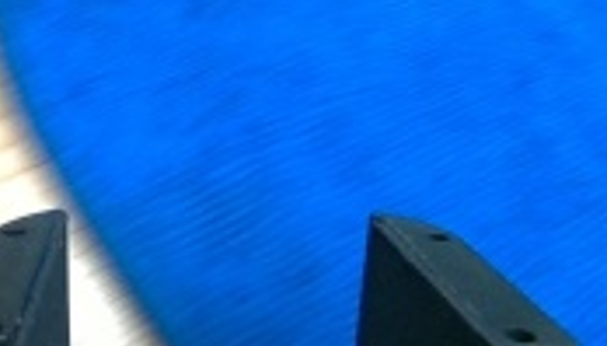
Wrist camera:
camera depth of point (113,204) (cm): 13
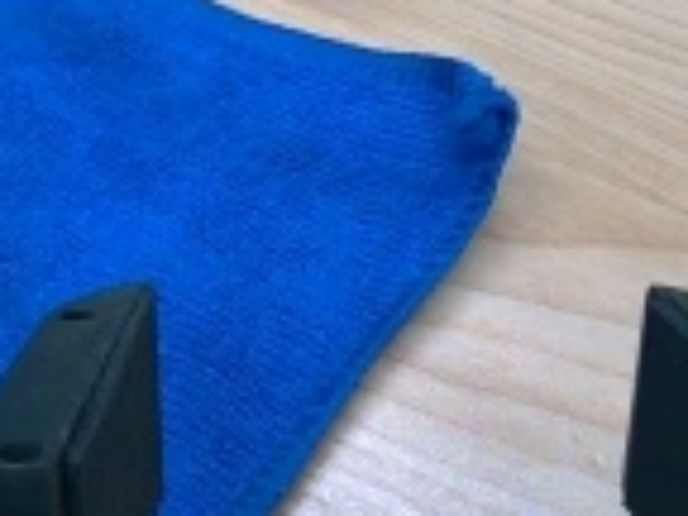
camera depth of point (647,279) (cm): 17
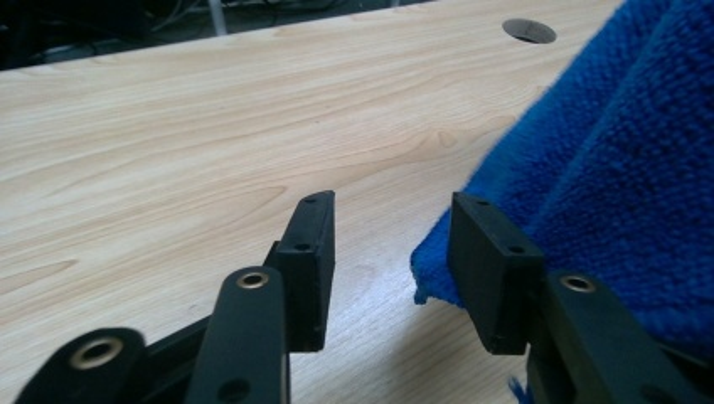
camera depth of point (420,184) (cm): 20
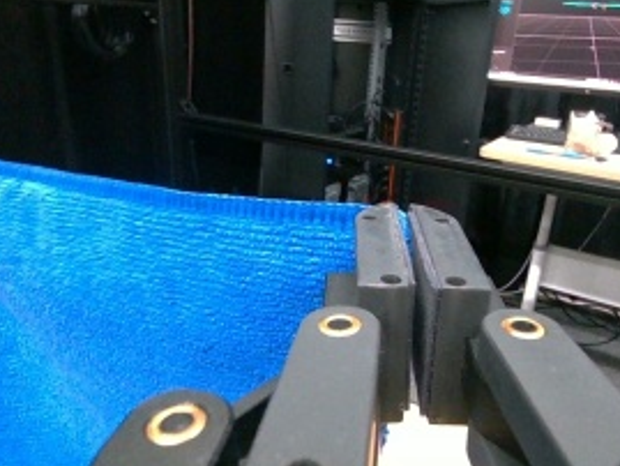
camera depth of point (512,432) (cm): 7
